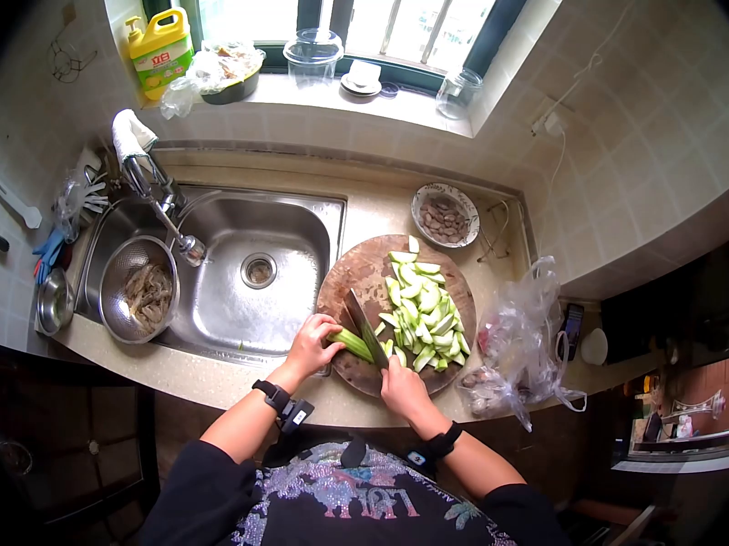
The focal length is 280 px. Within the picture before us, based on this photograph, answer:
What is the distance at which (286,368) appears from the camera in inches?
17.26

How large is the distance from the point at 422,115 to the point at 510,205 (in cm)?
38.5

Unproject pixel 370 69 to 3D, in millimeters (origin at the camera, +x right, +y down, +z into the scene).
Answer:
(8, -439, 489)

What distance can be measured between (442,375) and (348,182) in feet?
1.647

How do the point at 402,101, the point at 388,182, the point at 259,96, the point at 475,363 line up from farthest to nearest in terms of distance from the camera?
1. the point at 388,182
2. the point at 475,363
3. the point at 402,101
4. the point at 259,96

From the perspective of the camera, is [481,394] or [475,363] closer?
[481,394]

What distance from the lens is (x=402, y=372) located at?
0.434m

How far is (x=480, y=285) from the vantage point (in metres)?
0.658

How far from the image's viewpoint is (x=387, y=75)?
517 mm

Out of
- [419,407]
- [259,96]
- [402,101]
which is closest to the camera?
[419,407]

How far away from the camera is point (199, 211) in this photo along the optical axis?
2.060 feet

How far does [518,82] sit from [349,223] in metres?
0.485

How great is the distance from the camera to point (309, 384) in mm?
521

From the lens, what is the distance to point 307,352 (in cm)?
44.4

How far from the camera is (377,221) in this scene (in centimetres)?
66.3

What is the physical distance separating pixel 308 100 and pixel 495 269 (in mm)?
611

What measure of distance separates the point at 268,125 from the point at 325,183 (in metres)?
0.207

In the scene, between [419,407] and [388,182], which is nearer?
[419,407]

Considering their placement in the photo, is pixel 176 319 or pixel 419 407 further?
pixel 176 319

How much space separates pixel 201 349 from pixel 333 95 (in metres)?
0.624

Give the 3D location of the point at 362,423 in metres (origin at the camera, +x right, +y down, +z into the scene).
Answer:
(-0.007, 0.306, 0.509)

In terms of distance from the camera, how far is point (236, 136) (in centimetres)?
56.7

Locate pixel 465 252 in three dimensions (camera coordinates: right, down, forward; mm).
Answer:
(252, -51, 672)
